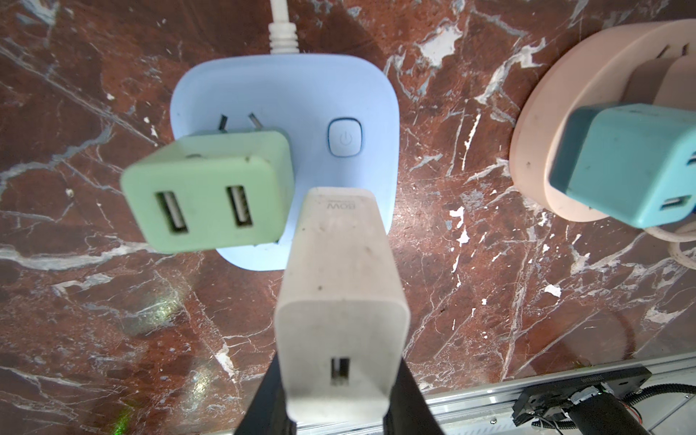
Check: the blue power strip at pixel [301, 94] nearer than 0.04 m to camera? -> No
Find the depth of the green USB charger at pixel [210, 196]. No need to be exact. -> 0.07 m
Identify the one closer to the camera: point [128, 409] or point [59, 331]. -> Point [59, 331]
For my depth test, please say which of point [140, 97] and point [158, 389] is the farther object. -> Point [158, 389]
